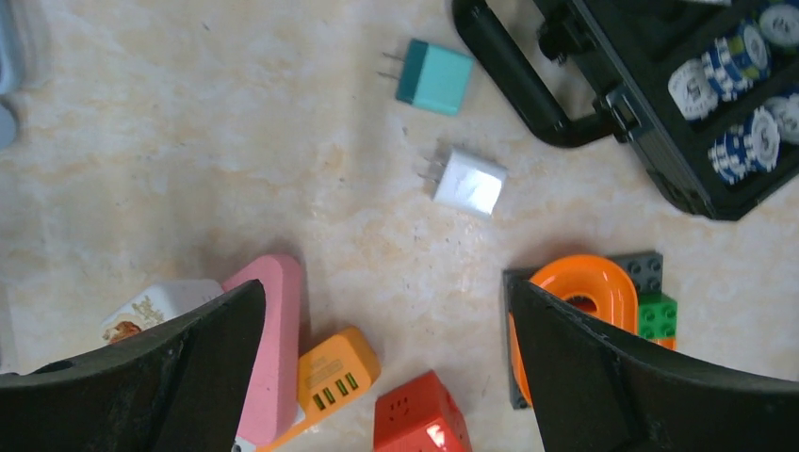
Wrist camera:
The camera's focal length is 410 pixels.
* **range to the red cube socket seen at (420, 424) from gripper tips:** 7.7 in.
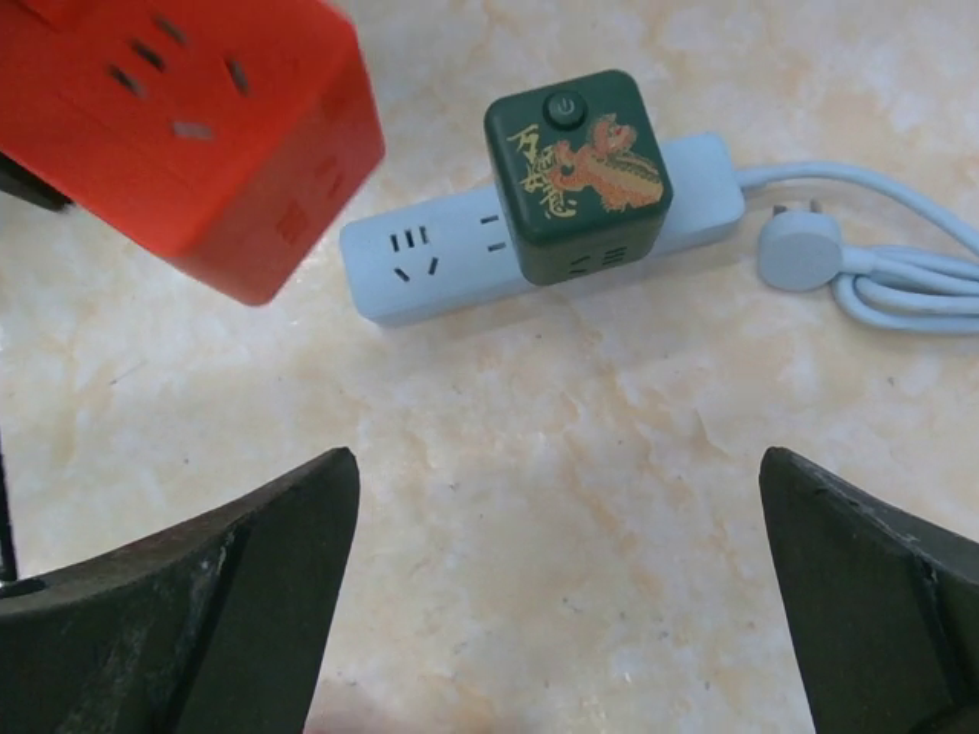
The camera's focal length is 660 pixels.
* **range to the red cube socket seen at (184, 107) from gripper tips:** 4.0 in.
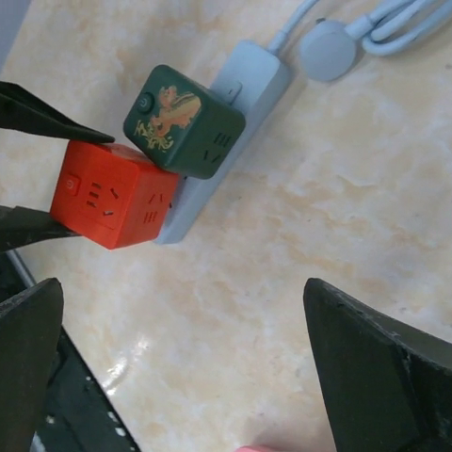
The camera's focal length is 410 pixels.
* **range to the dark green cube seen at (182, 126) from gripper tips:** 5.5 in.
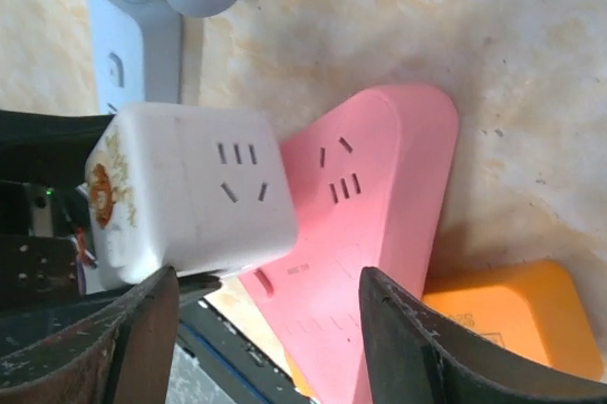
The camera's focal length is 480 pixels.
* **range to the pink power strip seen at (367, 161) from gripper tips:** 2.0 in.
